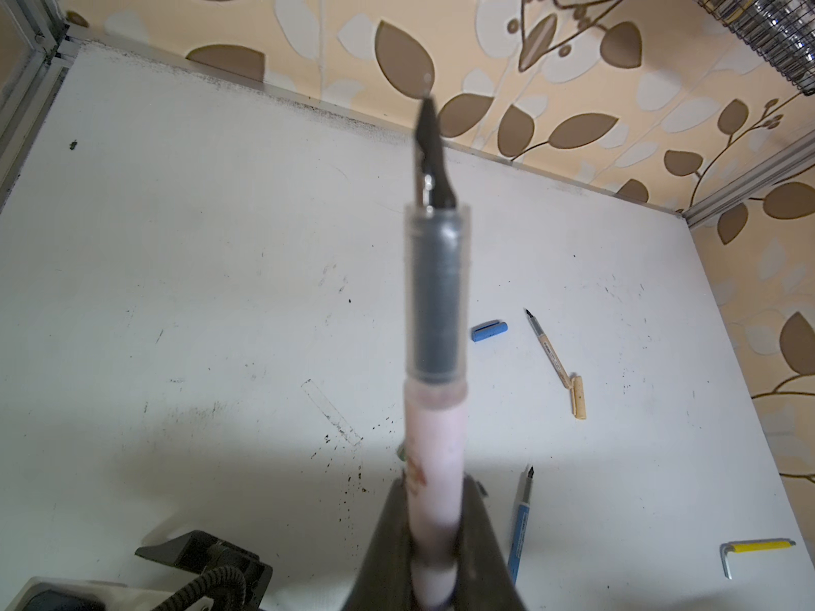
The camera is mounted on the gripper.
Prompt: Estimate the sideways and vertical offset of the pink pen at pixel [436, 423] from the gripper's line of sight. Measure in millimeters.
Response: right: 1 millimetre and up: 41 millimetres

